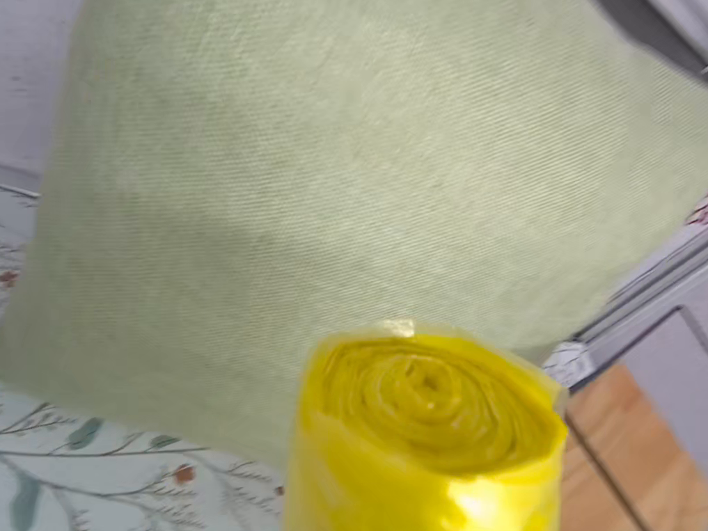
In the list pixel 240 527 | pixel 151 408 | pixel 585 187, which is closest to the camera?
pixel 585 187

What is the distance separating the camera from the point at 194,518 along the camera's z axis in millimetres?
349

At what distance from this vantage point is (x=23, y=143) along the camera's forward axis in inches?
17.77

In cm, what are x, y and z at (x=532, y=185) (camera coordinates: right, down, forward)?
(9.3, -3.8, 23.6)

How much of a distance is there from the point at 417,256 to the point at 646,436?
1.065 ft

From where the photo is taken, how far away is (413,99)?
0.635 feet

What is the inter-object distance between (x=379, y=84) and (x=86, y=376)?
235 millimetres

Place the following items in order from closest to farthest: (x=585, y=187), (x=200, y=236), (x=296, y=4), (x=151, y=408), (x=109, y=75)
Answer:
(x=296, y=4) → (x=109, y=75) → (x=200, y=236) → (x=585, y=187) → (x=151, y=408)

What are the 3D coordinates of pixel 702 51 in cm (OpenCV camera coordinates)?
(33.5, -19.1, 43.0)

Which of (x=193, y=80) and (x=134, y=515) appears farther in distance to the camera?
(x=134, y=515)

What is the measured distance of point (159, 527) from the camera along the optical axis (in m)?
0.336

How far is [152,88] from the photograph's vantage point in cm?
19.4

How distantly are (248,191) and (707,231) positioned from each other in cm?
73.2

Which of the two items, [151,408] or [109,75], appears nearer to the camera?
[109,75]

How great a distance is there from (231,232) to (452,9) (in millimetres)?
129

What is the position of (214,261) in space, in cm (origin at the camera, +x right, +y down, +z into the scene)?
(-6.5, -0.1, 23.0)

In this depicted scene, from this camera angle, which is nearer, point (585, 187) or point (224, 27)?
point (224, 27)

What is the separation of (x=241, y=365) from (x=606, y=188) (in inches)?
8.97

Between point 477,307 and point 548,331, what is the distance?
76mm

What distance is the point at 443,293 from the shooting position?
25.5 centimetres

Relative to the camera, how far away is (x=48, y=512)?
0.314 m

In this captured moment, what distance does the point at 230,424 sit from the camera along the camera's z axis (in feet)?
0.984

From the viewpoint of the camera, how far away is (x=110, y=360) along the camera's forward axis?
277 mm
